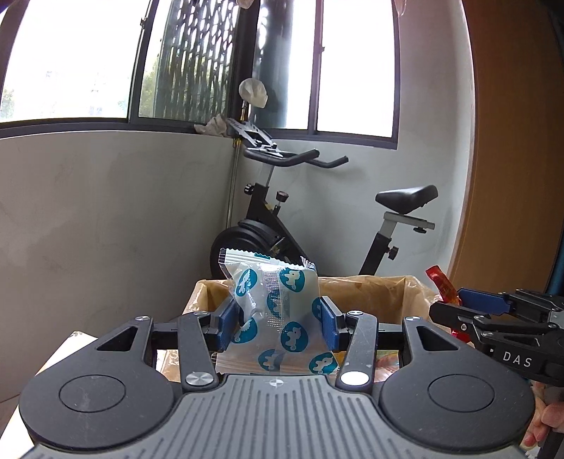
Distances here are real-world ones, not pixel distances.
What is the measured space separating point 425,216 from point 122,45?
5.507 feet

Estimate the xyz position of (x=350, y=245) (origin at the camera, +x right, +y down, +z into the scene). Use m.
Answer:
(0.360, 0.045, 1.305)

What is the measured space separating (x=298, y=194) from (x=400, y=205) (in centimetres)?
66.0

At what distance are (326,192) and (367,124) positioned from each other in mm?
460

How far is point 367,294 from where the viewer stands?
1.083ft

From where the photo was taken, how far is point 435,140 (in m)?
0.996

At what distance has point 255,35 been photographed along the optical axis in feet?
4.888

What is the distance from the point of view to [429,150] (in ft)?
3.350

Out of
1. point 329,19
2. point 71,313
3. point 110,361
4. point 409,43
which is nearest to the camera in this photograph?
point 110,361

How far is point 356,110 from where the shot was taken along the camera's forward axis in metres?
1.303

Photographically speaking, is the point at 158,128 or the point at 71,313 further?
the point at 158,128

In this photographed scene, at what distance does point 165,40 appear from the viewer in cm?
111.1

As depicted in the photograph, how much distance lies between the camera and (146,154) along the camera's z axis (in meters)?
1.026

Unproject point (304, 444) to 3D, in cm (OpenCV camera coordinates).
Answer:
(0.5, 4.0, 3.9)

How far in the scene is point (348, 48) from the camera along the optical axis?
3.989 ft

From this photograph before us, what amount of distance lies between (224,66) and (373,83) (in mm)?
1035

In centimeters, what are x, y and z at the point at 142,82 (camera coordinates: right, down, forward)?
(-71.0, -80.2, 105.9)

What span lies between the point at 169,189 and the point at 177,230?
0.226 m

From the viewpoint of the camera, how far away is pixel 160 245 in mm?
1206

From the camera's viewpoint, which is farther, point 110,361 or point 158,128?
point 158,128

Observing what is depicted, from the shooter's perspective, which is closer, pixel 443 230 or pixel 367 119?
pixel 443 230

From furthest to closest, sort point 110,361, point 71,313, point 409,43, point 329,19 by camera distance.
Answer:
point 329,19
point 409,43
point 71,313
point 110,361

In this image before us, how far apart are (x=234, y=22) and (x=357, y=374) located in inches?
86.78
